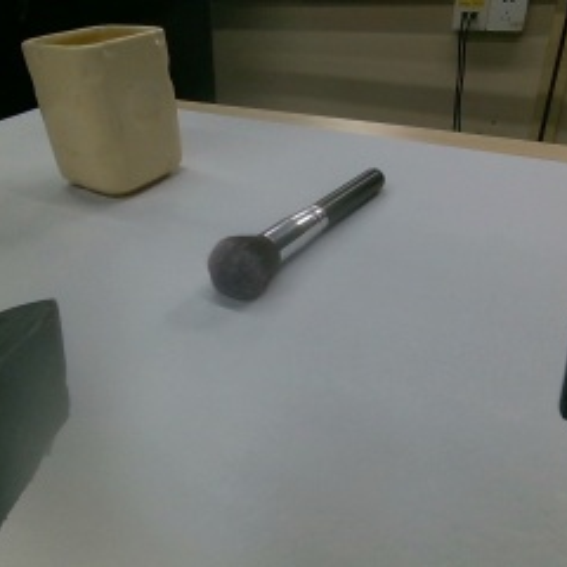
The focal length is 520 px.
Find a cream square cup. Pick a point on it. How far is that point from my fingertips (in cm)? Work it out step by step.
Where the fingertips would meet: at (306, 312), depth ≈ 11.2 cm
Cream square cup: at (98, 67), depth ≈ 33.6 cm
Ahead = object depth - fingertip depth = 33.6 - 11.2 = 22.4 cm
Right of the fingertips ≈ -11.9 cm
Down from the fingertips ≈ -14.8 cm
Straight-line distance = √(ahead² + right² + down²) = √(22.4² + (-11.9)² + (-14.8)²) = 29.4 cm
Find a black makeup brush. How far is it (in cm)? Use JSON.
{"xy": [246, 258], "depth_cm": 25.9}
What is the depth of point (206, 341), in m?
0.244
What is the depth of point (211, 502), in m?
0.174
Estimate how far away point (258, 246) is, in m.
0.265
